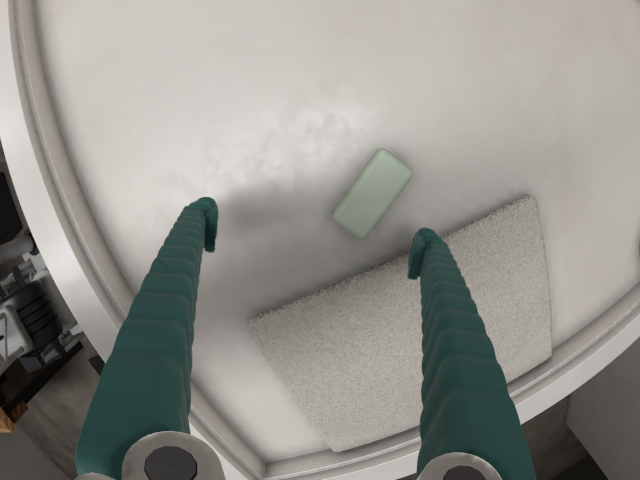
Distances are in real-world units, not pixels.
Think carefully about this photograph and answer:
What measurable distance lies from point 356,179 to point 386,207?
0.045 meters

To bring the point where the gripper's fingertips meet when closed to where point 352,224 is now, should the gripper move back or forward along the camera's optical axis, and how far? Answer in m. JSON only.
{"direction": "forward", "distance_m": 0.036}

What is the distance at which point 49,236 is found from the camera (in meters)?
0.300

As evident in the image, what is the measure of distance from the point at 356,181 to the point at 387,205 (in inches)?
1.70

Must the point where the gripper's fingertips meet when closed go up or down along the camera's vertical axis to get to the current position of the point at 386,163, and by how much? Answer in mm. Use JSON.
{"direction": "up", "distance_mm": 77}

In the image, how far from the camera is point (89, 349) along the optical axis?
1.396 m

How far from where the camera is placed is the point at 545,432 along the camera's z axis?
166.9 cm

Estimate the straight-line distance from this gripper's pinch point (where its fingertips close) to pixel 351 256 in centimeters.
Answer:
8.6

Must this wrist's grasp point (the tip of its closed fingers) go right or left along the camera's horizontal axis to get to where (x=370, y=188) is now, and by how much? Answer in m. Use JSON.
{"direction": "right", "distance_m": 0.059}

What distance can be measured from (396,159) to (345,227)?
0.307ft

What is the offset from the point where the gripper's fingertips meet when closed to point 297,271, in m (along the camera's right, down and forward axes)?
(-0.023, 0.043, 0.075)

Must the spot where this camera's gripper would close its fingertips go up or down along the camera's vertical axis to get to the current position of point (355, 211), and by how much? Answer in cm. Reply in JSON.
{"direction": "up", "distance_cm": 2.6}

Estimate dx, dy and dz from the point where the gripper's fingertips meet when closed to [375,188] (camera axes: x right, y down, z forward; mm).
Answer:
(65, -51, 26)

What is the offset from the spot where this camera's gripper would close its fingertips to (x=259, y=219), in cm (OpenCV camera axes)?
(-6.6, -1.9, 5.8)

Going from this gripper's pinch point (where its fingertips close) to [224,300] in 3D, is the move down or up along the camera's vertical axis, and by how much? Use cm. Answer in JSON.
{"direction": "down", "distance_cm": 8.4}

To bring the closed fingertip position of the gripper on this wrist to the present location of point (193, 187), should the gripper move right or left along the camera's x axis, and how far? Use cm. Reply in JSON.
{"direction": "left", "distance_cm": 14.7}

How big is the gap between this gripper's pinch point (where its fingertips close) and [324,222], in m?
0.062

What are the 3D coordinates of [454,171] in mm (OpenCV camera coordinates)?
(163, -83, 347)

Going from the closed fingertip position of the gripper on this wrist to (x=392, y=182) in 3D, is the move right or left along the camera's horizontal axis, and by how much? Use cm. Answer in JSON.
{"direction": "right", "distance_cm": 8.3}

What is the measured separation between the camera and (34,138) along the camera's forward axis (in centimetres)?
27.5
